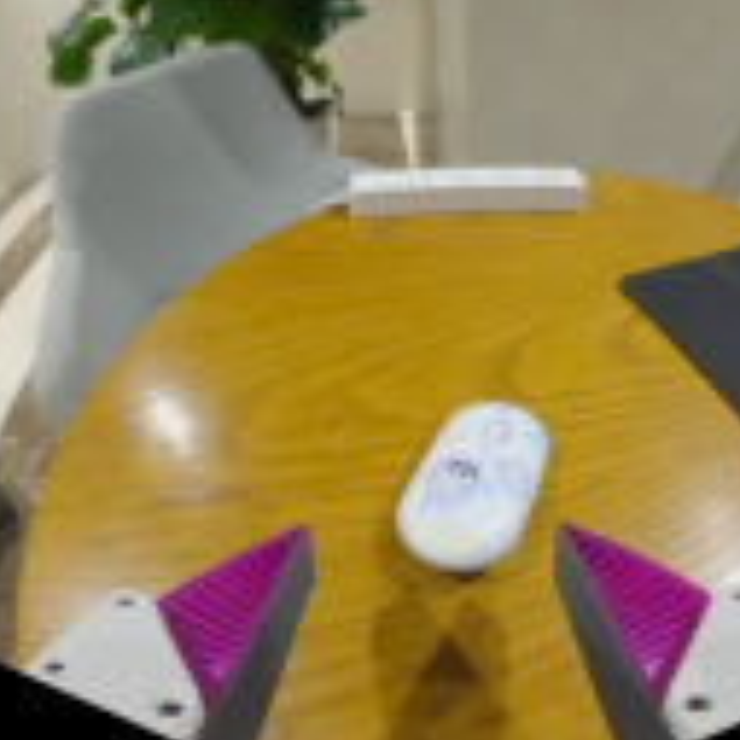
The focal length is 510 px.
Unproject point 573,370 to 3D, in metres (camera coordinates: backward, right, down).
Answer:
(-0.315, 0.133, 0.001)

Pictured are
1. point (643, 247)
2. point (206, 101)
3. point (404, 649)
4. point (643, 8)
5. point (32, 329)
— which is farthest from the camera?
point (32, 329)

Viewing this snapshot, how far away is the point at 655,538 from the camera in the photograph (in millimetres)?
224

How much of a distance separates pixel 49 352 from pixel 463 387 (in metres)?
0.576

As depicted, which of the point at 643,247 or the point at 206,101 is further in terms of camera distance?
the point at 206,101

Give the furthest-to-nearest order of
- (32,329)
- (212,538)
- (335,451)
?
(32,329), (335,451), (212,538)

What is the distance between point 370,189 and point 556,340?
24.7 cm

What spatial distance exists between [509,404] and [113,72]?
48.73 inches

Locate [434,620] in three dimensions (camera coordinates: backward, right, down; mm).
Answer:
(-216, 26, 117)

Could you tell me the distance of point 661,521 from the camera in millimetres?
230

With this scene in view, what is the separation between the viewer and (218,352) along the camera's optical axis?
0.367m

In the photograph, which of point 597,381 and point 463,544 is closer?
point 463,544

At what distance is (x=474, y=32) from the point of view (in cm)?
72.9

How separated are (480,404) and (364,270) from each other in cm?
18.8

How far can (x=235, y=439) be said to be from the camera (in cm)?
30.7

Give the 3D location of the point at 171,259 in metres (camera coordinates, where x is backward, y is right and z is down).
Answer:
(-0.966, -0.407, -0.217)

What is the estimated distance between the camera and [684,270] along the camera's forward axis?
0.377 m

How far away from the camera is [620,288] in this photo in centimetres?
36.8

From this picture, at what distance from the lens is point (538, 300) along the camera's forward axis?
370 millimetres

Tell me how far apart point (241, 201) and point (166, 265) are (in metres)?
0.206

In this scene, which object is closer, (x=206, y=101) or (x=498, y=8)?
(x=498, y=8)

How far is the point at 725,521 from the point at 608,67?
0.882 metres

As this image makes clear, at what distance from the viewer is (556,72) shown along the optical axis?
2.535 ft
